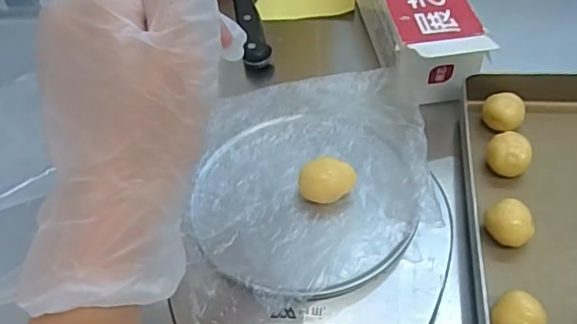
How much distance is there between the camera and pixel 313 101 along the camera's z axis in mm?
380

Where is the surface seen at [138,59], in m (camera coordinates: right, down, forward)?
(-0.052, -0.036, 0.194)

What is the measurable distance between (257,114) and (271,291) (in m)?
0.14

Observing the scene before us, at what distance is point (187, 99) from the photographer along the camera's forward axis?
199mm

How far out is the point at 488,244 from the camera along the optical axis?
1.078 feet

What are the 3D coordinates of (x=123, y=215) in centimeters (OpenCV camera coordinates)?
(-6.1, 2.0, 20.3)

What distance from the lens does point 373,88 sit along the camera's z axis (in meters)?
0.38

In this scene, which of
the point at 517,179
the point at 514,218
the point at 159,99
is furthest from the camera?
the point at 517,179

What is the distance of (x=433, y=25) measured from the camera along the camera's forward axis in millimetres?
391

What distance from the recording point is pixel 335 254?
0.29 metres

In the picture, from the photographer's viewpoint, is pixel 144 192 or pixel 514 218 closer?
pixel 144 192

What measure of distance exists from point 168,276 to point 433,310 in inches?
5.86

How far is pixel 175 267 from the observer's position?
22.0 cm

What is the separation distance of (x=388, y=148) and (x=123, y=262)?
0.19 metres

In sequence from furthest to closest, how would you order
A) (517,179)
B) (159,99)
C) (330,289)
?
(517,179), (330,289), (159,99)

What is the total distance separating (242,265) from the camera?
11.66 inches

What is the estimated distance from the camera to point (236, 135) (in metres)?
0.36

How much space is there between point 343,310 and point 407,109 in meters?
0.14

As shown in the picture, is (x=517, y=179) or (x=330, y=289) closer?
(x=330, y=289)

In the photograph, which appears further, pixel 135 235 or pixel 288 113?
pixel 288 113

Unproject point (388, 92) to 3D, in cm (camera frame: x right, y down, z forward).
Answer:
(6.9, -4.7, 37.4)

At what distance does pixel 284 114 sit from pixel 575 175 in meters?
0.20

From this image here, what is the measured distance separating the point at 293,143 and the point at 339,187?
2.21 inches
